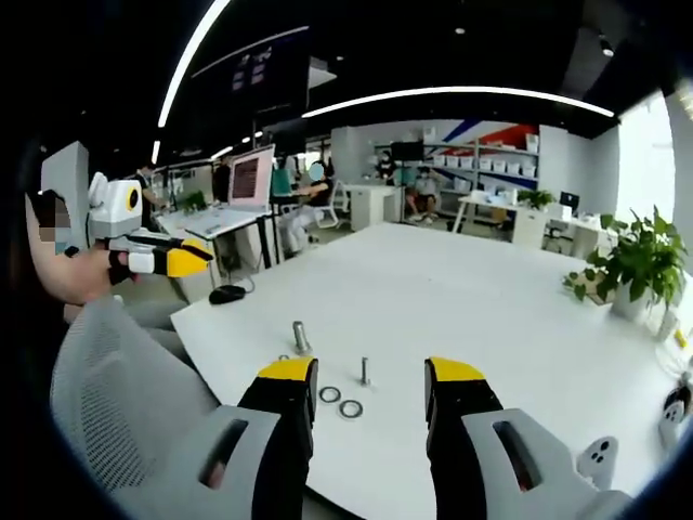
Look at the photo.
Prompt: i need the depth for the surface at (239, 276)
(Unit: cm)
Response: 221.9

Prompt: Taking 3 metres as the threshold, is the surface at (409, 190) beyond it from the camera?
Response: yes

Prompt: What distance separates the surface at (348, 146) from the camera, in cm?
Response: 581.3

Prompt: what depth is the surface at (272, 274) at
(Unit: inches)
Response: 27.7

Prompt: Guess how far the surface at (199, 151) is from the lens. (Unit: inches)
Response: 157.3

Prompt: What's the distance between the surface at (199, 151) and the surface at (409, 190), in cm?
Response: 500.4

